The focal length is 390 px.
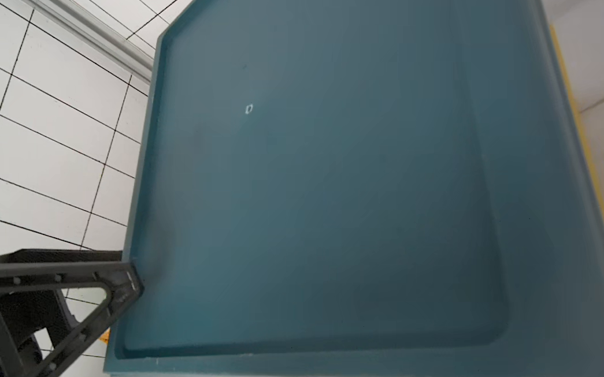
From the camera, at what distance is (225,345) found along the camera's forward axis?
0.137 meters

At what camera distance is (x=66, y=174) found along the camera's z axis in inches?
22.76

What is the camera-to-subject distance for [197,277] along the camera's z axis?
0.160m

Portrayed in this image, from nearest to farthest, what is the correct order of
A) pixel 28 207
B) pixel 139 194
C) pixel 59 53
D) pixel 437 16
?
pixel 437 16 → pixel 139 194 → pixel 28 207 → pixel 59 53

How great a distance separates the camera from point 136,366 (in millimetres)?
156

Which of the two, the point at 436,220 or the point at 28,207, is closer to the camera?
the point at 436,220

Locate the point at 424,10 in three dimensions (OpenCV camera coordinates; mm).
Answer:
(35, -49, 134)

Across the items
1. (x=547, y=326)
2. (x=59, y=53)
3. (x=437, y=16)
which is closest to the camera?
(x=547, y=326)

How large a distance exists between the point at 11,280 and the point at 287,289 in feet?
0.379

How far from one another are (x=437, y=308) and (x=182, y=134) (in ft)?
0.516

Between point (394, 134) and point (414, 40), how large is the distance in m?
0.029

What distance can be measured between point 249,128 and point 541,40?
103mm

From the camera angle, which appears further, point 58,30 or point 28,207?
point 58,30

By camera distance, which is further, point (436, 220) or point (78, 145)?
point (78, 145)

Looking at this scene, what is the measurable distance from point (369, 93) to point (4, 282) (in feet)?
0.509

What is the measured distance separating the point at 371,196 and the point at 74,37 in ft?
2.199

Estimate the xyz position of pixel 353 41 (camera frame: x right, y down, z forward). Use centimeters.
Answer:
(1.6, -4.7, 15.0)

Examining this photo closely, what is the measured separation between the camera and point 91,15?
0.607m

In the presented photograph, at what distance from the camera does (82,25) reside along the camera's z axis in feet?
1.974

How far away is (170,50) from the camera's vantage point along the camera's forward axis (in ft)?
0.833

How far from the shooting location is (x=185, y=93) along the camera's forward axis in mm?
223

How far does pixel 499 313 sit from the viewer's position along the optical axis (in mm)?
91

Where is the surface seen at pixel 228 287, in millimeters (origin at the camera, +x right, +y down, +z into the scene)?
(-29, 36, 147)
